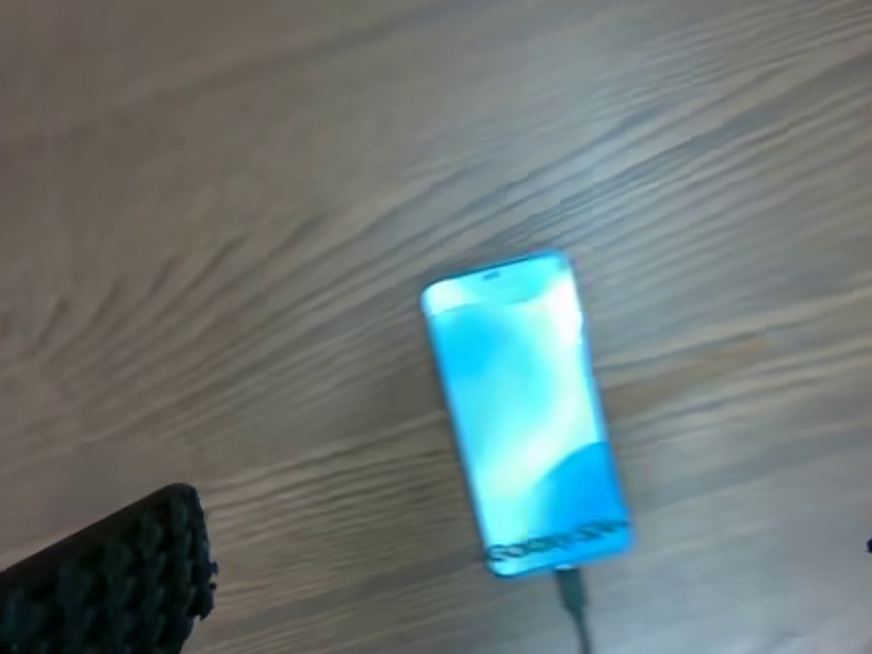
**How far do the fingertips need to slide left or right to match up with the phone at <508, 324>?**
1 centimeter left.

**How far should I advance the hand so its fingertips are level with the phone at <508, 324>?**
23 centimeters.

